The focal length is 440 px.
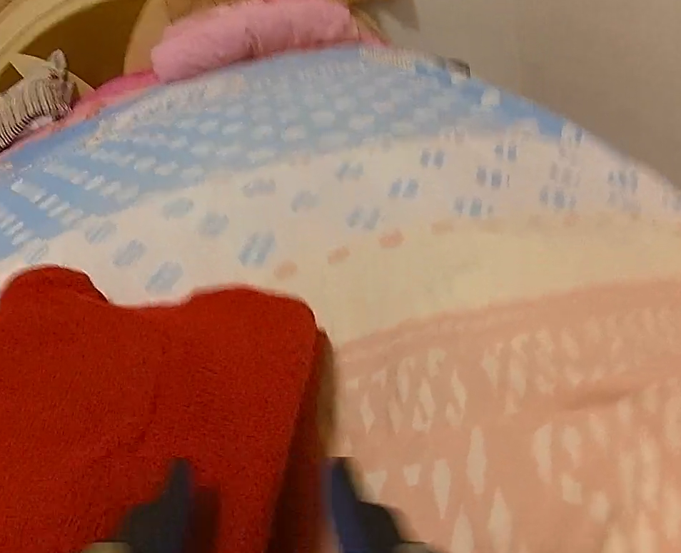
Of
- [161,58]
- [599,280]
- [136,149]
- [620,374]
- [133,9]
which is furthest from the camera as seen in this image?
[133,9]

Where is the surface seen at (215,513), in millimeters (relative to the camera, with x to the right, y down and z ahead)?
(-36, 71, 116)

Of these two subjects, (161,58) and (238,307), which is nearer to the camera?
(238,307)

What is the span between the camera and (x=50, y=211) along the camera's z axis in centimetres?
44.5

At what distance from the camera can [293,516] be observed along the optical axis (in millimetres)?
134

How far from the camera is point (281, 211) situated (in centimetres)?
31.5

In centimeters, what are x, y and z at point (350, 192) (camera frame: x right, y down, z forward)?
(0.9, -6.3, 32.6)

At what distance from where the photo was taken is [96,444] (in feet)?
0.445

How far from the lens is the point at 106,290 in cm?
27.6

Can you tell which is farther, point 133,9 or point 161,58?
point 133,9

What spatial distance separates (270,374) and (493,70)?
6.233 ft

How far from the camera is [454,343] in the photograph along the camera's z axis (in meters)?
0.197

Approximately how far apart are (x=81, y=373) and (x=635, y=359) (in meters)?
0.258

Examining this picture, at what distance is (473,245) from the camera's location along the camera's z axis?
25.5 cm

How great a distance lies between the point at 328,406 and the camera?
180 mm

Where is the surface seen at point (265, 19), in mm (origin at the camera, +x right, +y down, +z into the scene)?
(-155, -669, 989)

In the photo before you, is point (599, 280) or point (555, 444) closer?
point (555, 444)

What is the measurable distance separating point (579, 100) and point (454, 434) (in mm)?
1665

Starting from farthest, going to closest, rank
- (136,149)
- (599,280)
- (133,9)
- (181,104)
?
(133,9) > (181,104) > (136,149) > (599,280)

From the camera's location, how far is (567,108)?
146.9cm

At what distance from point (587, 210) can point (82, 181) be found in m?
0.558

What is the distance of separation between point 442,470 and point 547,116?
459 mm

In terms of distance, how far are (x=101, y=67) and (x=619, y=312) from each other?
169.3cm
